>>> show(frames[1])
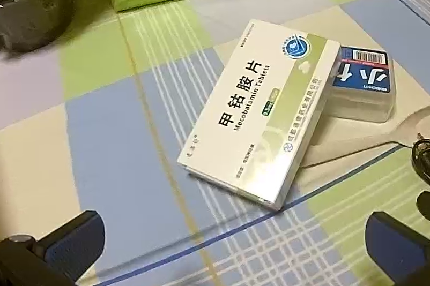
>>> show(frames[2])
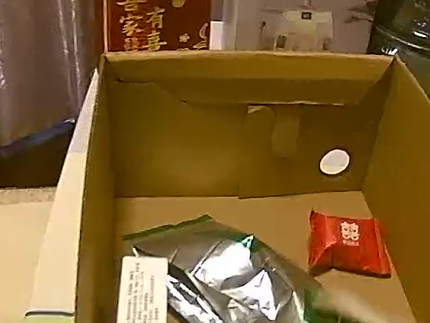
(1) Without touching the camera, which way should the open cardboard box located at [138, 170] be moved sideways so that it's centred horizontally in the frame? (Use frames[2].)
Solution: Right.
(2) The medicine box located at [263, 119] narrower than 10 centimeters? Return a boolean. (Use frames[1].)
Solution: True
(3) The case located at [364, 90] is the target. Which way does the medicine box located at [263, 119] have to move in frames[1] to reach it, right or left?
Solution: Right.
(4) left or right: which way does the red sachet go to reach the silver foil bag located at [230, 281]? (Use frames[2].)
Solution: Left.
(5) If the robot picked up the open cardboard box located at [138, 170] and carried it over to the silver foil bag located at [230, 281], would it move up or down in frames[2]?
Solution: Down.
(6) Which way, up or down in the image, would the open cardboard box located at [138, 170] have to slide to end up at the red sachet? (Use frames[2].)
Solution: Down.
